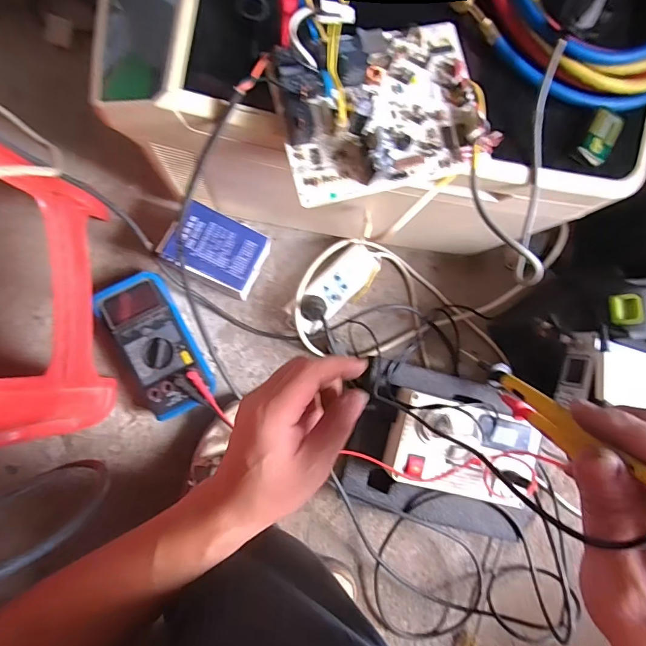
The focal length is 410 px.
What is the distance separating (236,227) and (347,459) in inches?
13.92

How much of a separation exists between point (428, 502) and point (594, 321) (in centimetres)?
32.8

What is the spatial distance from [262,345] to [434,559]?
1.381ft

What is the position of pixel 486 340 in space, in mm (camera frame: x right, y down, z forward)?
(260, 28, 648)

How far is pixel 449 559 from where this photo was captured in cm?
63.3

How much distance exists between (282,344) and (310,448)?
352mm

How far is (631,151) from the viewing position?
0.374 m

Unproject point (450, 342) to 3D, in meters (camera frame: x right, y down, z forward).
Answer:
(0.202, 0.031, 0.647)

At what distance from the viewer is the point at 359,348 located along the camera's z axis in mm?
630

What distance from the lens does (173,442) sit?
0.591 meters

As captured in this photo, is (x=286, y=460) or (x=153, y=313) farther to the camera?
(x=153, y=313)

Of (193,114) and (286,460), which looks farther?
(193,114)

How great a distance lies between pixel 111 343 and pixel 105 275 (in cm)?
10.3

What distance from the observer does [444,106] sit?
13.49 inches

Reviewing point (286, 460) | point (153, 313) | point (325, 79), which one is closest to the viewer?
point (286, 460)

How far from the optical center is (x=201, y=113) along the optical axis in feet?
1.059

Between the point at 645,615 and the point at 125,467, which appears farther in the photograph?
the point at 125,467

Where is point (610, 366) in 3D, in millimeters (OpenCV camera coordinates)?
(448, 68, 636)

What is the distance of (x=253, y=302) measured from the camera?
24.22 inches

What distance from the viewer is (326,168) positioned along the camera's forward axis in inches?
12.85

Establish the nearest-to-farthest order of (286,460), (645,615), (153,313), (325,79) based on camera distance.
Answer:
(645,615)
(286,460)
(325,79)
(153,313)

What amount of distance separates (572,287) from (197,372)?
55.1 cm

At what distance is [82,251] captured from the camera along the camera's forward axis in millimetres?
484
